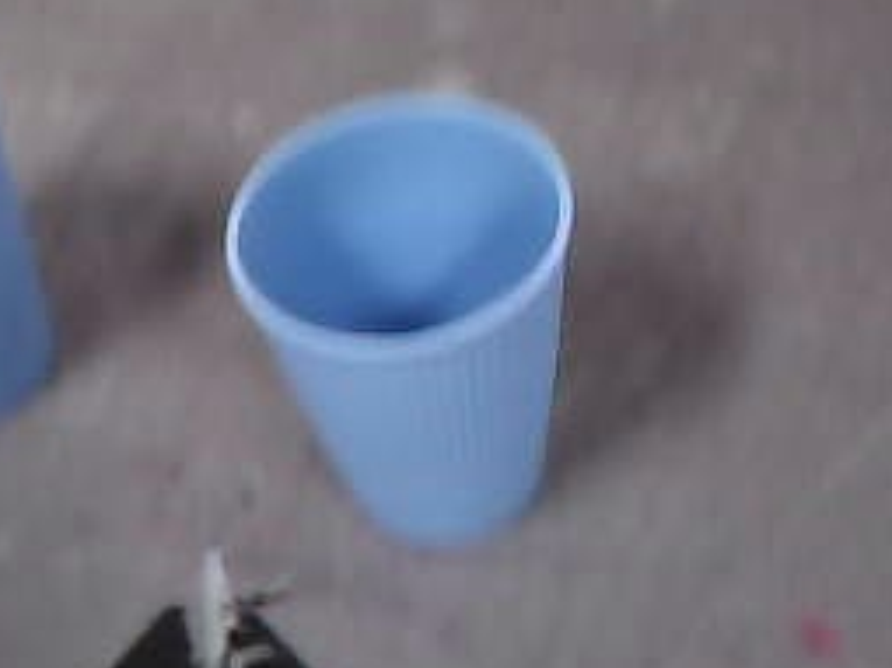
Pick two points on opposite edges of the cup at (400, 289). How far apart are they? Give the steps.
True size ≈ 12.1 cm
Endpoints: (400, 96), (400, 536)
Size in pixels = 536 - 96 = 440 px
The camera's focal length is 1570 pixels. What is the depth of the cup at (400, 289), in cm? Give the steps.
Depth = focal length × true size / size in pixels = 1570 × 12.1 / 440 = 43.2 cm
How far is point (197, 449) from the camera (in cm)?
48.0
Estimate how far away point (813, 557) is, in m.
0.413
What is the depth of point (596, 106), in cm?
53.2
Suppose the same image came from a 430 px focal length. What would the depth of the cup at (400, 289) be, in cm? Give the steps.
Depth = focal length × true size / size in pixels = 430 × 12.1 / 440 = 11.8 cm
